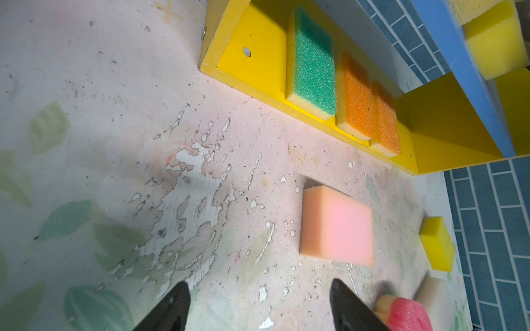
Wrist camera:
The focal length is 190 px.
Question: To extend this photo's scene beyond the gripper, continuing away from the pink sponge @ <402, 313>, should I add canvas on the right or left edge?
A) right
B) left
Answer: B)

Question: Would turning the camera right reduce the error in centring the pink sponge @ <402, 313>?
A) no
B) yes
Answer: B)

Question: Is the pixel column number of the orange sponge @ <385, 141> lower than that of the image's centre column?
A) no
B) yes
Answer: A)

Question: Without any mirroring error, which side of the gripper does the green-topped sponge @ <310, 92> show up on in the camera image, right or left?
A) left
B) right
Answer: B)

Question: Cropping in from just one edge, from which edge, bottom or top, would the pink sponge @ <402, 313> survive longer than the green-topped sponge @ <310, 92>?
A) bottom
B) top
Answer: B)

